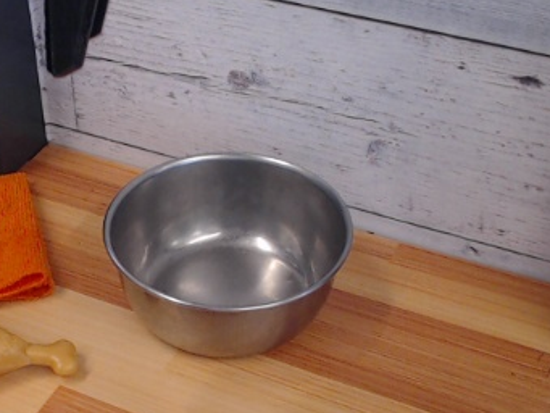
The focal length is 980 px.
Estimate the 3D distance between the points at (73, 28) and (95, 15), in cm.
2.5
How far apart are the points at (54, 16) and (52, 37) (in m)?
0.008
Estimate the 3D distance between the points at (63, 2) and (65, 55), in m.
0.019
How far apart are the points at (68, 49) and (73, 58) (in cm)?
0.4
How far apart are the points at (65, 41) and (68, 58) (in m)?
0.006
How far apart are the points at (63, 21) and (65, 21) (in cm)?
0.1
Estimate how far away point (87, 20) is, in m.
0.287
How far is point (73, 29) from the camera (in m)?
0.289
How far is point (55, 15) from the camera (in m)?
0.286
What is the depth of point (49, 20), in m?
0.288
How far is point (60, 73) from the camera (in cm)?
30.4
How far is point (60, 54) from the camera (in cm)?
29.7
